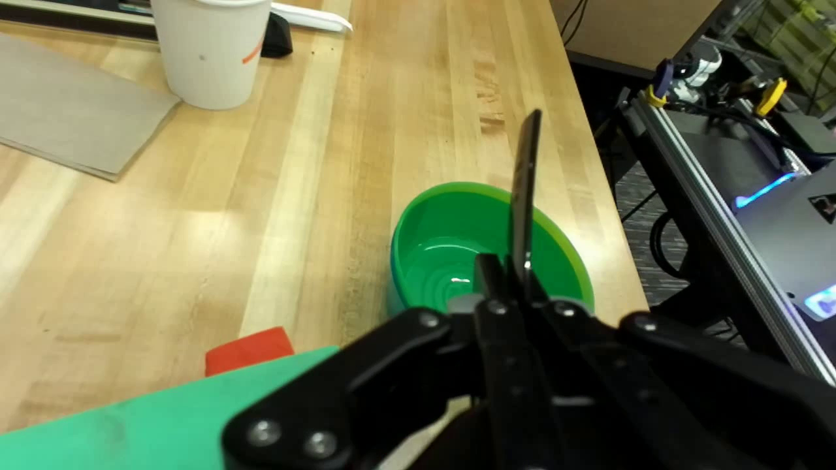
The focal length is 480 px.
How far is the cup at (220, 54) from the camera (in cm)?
30.7
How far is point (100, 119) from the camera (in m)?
0.31
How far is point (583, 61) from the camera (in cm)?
121.8
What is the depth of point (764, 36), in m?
3.29
